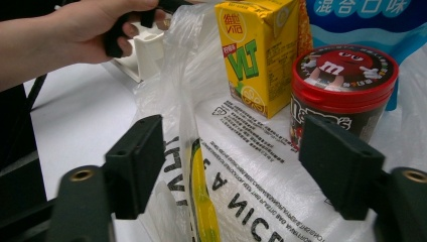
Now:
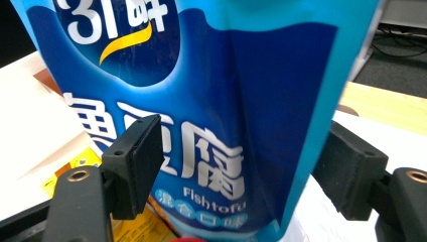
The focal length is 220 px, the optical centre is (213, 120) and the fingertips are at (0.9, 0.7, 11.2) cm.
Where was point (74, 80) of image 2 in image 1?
out of view
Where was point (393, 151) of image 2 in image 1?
out of view
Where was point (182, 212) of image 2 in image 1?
[342, 10]
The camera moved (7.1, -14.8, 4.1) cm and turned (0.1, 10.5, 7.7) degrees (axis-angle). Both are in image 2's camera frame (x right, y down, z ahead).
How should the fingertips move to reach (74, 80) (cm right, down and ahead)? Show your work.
Same point in image 1: out of view, so can't triangulate
Estimated depth: about 11.8 cm
Right of the camera = (x - centre x) * depth / focal length = (74 - 213) * 11.8 / 220 = -7.5 cm
Down from the camera = (y - centre y) * depth / focal length = (80 - 120) * 11.8 / 220 = -2.1 cm
Offset = (right, down, depth) - fingertips = (-7.5, -2.1, 11.8) - (0.9, 0.7, 11.2) = (-8.4, -2.8, 0.6) cm
Would closing now pinch that exact spot? no
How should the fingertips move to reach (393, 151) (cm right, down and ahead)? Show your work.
Same point in image 1: out of view, so can't triangulate
Estimated depth: about 23.8 cm
Right of the camera: about 19.8 cm
Down from the camera: about 3.4 cm
Offset = (right, down, depth) - fingertips = (19.8, 3.4, 23.8) - (0.9, 0.7, 11.2) = (18.9, 2.7, 12.6) cm
Would closing now pinch that exact spot? no
